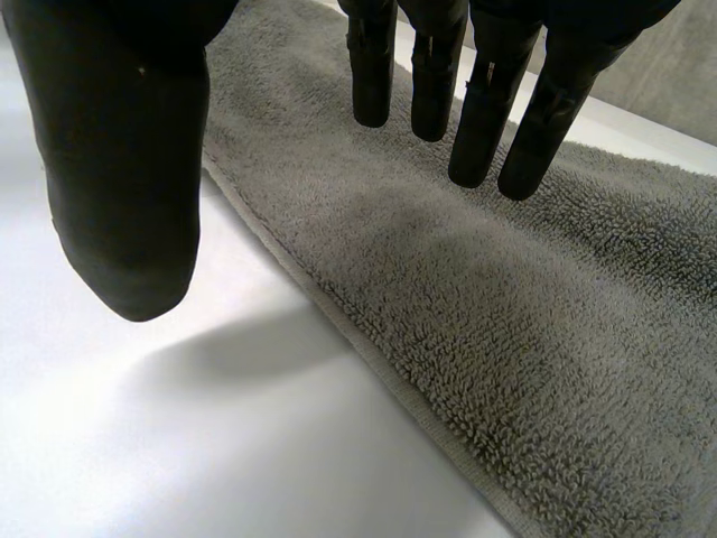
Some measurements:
Estimate depth: the point at x=655, y=87. [centimetres] Number only.
Answer: 57.0
Report the depth value at the point at x=112, y=432. [centimetres] Number only.
Answer: 13.1
Say the depth of the point at x=72, y=378. [centimetres] Number only.
Answer: 14.1
How far is the point at x=108, y=445 from me, looking through this camera? [centimetres] Number only.
Answer: 12.8
Tell me if the point at x=64, y=464 is nearer to the camera than 27 cm.
Answer: Yes.
How far is the point at x=260, y=407 from me, looking through this camera? [centimetres] Number only.
Answer: 14.0
Is the point at x=100, y=379 less than 7 cm from the camera?
Answer: No.
